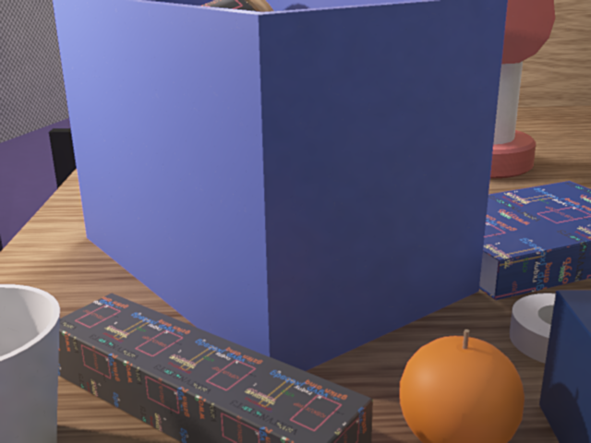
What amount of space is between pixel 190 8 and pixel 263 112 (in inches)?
3.27

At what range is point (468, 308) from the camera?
499 mm

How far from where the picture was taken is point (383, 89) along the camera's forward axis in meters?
0.397

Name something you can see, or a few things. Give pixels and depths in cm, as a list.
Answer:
- book [536, 239]: 53.2 cm

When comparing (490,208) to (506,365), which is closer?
(506,365)

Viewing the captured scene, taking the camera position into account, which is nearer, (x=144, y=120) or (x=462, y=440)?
(x=462, y=440)

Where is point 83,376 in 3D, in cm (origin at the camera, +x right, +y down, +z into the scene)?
(-12.9, 9.4, 40.7)

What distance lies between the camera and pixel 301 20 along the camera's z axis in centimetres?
34.7

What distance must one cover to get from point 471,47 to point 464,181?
0.304 feet

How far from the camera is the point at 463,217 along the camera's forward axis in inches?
19.02

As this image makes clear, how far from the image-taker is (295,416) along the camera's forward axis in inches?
12.90

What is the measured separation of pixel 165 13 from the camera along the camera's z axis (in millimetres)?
405

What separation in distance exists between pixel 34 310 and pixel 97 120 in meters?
0.219

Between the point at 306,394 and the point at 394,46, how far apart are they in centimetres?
20.4

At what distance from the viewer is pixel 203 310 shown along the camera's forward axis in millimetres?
464

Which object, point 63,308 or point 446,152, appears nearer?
point 446,152

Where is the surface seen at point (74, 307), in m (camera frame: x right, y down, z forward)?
(-0.168, 0.066, 0.509)

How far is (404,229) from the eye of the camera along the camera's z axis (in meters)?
0.446
